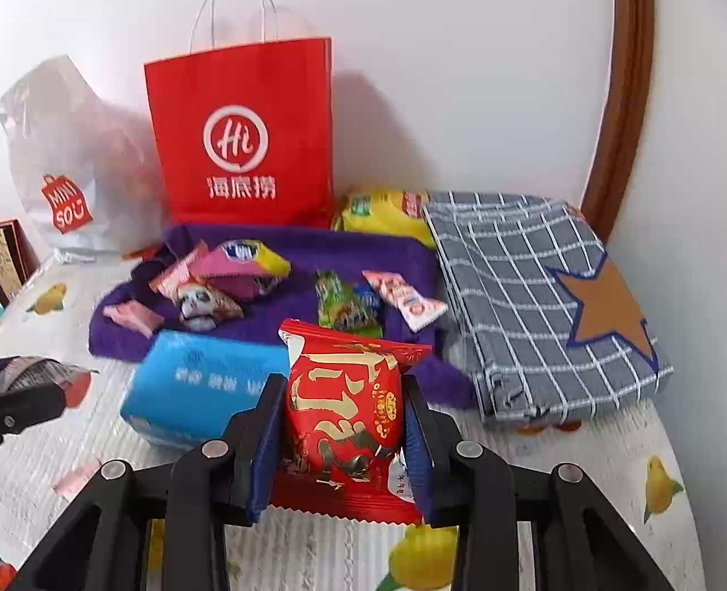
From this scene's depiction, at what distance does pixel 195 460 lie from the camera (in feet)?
0.22

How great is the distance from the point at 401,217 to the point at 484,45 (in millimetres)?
300

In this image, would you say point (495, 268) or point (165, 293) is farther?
point (495, 268)

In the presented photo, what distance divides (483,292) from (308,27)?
0.42m

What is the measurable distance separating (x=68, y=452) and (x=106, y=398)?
0.07 metres

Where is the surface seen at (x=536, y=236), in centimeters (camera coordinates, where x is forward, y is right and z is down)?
(43.1, 24.0, -8.1)

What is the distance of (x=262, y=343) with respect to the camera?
32.5 cm

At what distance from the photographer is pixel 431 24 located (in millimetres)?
370

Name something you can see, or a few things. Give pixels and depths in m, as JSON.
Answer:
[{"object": "red packet", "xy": [342, 414], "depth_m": 0.095}, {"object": "tissue pack", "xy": [200, 390], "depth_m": 0.214}]

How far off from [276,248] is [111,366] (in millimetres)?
252

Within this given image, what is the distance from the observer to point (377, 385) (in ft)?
0.33

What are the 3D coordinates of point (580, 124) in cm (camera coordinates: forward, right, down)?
(45.0, 37.5, -28.8)

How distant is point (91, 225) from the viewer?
0.37 m

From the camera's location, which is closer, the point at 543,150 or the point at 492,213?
the point at 492,213

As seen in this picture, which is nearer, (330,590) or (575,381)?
(330,590)

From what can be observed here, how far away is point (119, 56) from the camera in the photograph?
34.8cm

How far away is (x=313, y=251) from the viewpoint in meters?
0.43

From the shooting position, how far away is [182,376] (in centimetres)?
22.0
